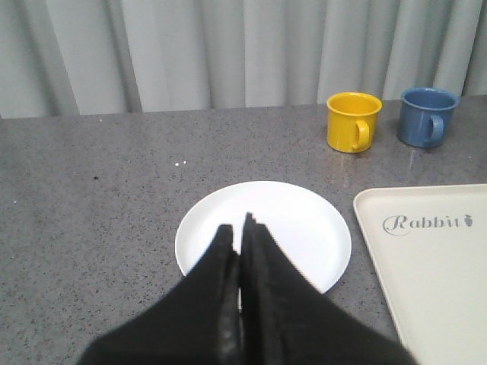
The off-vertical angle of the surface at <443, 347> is 88 degrees.
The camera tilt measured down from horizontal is 37 degrees.
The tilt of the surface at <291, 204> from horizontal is 35 degrees.
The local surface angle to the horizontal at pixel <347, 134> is 85 degrees.
